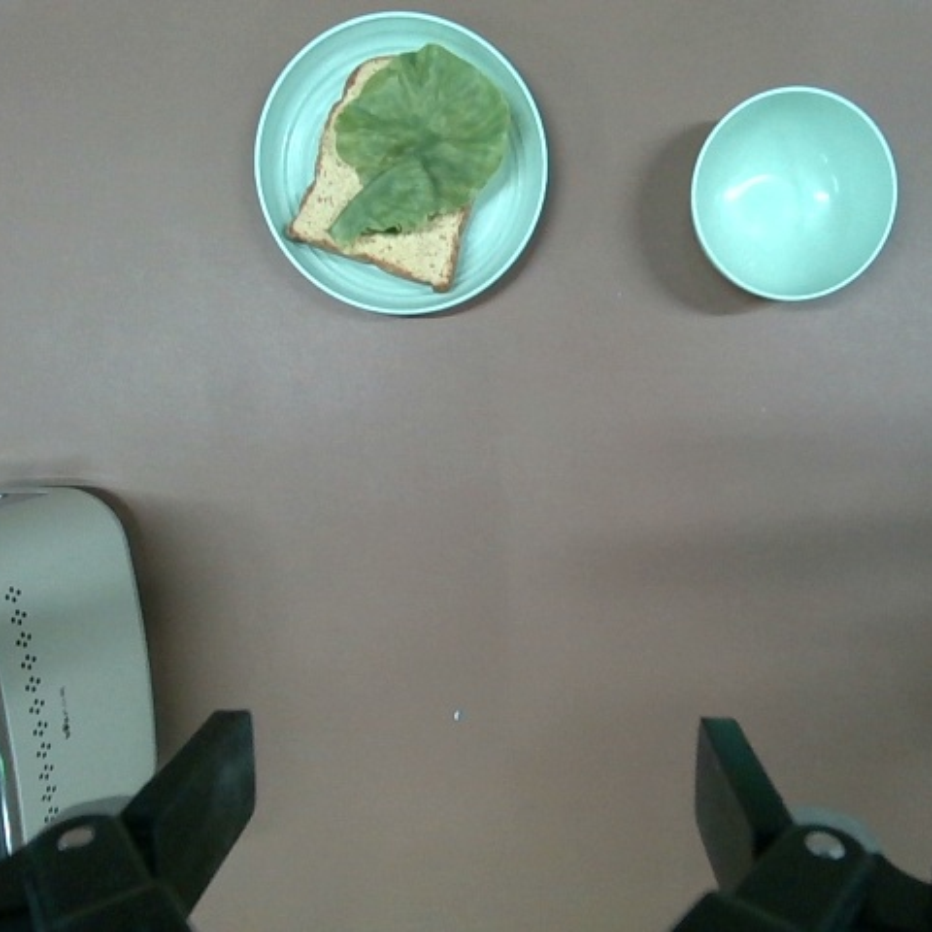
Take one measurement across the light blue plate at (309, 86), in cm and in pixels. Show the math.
Actual size ≈ 20.1 cm
Edge pixels: (255, 163), (548, 163)
Apparent size = 548 − 255 = 293 px
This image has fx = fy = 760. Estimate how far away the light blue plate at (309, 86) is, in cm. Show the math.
Depth = focal length × actual size ÷ apparent size = 760 × 20.1 ÷ 293 = 52.1 cm
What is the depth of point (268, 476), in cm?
55.7
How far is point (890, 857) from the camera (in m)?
0.60
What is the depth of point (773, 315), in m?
0.55
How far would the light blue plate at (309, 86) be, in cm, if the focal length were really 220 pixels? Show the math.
Depth = focal length × actual size ÷ apparent size = 220 × 20.1 ÷ 293 = 15.1 cm
